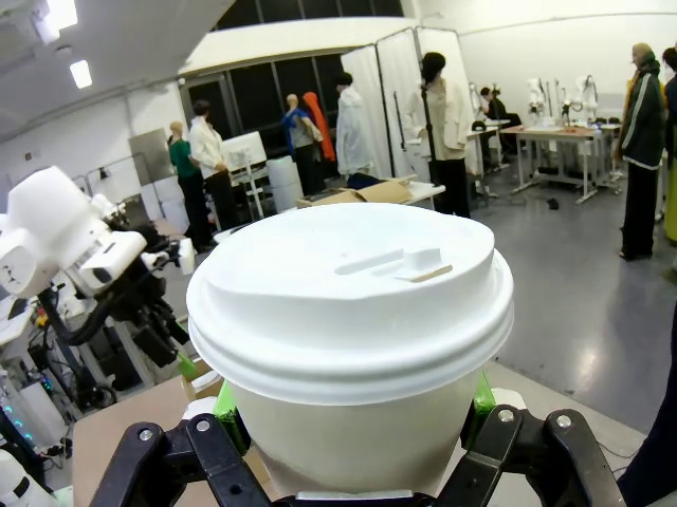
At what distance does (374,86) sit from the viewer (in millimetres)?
5313

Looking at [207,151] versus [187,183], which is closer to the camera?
[207,151]

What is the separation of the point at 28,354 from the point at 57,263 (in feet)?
6.775

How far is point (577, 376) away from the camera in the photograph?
1.670m

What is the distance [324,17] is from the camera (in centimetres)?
612.9

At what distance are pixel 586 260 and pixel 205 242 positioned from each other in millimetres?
4106

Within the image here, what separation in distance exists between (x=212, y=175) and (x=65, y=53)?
6.878 feet

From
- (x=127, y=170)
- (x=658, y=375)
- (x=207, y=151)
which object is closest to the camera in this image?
(x=658, y=375)

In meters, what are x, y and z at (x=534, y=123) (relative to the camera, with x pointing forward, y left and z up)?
(4.357, -2.551, 1.820)

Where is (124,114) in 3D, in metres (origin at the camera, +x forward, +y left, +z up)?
(5.080, 3.361, 2.319)

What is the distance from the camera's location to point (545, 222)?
358.2cm

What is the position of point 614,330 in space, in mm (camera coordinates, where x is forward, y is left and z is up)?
(1894, -1666, -410)

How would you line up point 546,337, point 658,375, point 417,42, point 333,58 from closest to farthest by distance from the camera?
point 658,375 < point 546,337 < point 417,42 < point 333,58

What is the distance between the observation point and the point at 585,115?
3.890 m

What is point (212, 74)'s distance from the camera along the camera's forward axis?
5.664 meters

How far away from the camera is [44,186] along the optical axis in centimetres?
36.4

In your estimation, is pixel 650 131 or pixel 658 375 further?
pixel 650 131

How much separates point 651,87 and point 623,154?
1.946ft

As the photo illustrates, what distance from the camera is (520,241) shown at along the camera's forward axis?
328.6cm

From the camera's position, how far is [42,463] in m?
1.623

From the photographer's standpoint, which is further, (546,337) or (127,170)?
(127,170)

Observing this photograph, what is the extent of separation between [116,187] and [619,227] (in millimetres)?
6666

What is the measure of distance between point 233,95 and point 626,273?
6107 millimetres
